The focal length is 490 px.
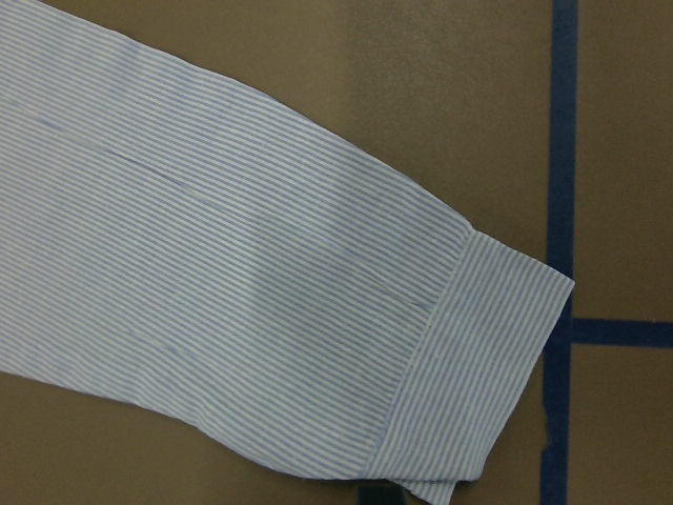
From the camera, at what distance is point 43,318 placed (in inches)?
8.68

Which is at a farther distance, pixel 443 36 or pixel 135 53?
pixel 135 53

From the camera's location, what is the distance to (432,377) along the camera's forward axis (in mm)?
185

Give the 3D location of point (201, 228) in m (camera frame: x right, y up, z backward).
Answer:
(-0.059, 0.010, -0.212)

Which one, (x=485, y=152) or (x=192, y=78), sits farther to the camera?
(x=192, y=78)

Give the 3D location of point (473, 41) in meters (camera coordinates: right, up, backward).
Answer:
(0.056, 0.086, -0.199)

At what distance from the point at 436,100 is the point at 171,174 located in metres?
0.12

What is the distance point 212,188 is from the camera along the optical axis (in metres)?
0.21

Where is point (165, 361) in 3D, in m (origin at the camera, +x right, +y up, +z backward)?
(-0.073, -0.047, -0.206)

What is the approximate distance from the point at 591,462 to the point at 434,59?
0.17 meters

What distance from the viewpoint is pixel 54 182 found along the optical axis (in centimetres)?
22.4

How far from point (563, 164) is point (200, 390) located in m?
0.17

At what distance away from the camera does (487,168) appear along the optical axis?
0.641 feet

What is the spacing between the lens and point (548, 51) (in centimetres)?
19.5

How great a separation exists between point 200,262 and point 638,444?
7.36 inches

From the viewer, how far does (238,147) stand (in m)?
0.21

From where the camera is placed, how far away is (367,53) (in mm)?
206

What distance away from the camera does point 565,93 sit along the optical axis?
0.19 metres

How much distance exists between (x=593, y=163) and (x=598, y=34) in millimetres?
52

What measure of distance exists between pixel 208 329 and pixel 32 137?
0.13 meters
